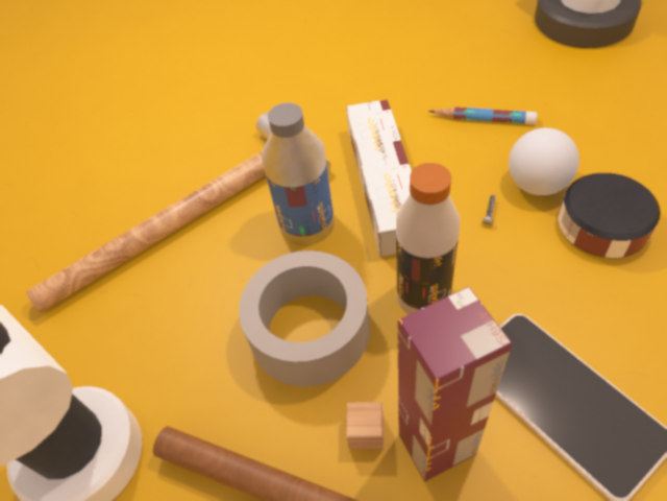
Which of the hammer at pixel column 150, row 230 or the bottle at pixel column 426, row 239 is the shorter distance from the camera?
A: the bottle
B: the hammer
A

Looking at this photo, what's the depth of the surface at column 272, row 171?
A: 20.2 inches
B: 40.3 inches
A

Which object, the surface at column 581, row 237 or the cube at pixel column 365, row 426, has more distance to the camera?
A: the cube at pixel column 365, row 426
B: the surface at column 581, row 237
B

